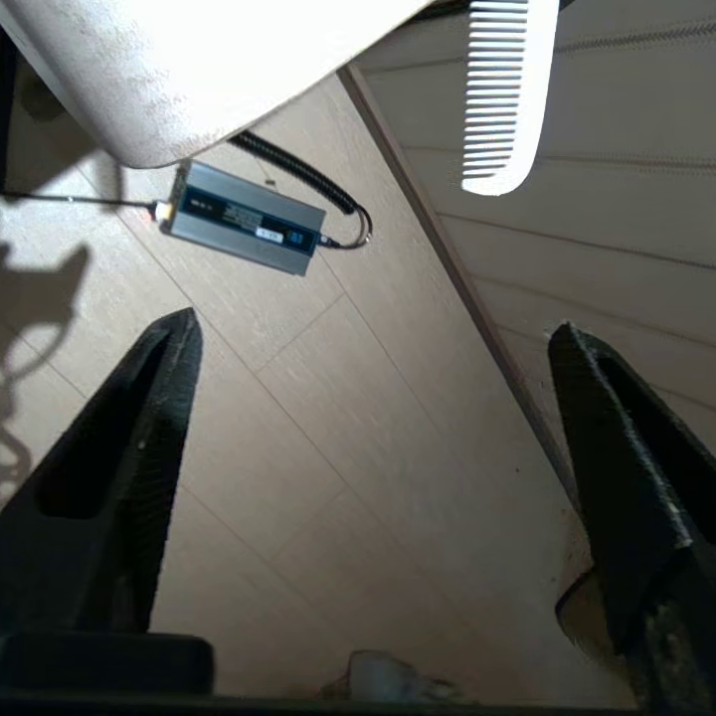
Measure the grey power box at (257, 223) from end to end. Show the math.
Real size ≈ 22.6 cm
Edges: (172, 194), (318, 244)
Size in the image = √((318 − 172)² + (244 − 194)²) = 154 px
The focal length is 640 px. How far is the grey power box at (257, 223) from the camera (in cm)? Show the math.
Depth = focal length × real size ÷ size in the image = 640 × 22.6 ÷ 154 = 93.9 cm
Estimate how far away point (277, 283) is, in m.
0.959
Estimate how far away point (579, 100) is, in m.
0.564
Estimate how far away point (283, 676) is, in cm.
116.4
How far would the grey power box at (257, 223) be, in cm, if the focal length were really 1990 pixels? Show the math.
Depth = focal length × real size ÷ size in the image = 1990 × 22.6 ÷ 154 = 292.0 cm
